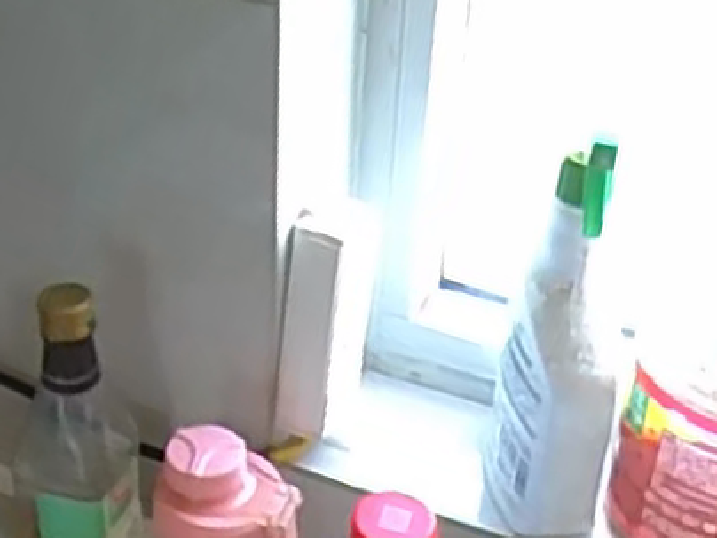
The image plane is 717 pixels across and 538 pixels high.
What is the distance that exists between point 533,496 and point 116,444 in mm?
241

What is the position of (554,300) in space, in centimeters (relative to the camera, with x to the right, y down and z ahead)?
(10.2, 1.6, 64.3)

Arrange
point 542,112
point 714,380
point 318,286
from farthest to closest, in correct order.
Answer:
point 542,112 > point 318,286 > point 714,380

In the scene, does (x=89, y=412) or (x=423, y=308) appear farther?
(x=423, y=308)

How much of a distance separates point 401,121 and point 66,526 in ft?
0.998

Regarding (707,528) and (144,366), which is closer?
(707,528)

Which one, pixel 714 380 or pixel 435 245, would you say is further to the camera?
pixel 435 245

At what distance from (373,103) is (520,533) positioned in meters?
0.259

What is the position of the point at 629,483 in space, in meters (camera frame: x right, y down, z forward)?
(0.144, 0.114, 0.661)

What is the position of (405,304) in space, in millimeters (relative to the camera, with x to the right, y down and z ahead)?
(31, 23, 811)

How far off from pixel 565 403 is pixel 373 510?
155 millimetres

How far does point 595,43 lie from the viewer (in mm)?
746

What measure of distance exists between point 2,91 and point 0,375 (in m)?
0.196

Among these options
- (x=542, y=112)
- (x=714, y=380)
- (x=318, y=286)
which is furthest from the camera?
(x=542, y=112)

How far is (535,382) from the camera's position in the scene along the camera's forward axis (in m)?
0.655

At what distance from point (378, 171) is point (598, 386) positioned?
0.635ft

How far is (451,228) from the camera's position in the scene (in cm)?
80.1

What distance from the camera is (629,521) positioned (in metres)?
0.665

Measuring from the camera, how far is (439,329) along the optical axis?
82.1 cm

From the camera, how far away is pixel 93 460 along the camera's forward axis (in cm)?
70.3

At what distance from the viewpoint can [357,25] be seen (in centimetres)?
69.9

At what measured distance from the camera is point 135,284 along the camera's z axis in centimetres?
72.7

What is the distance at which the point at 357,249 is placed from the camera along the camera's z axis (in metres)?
0.684
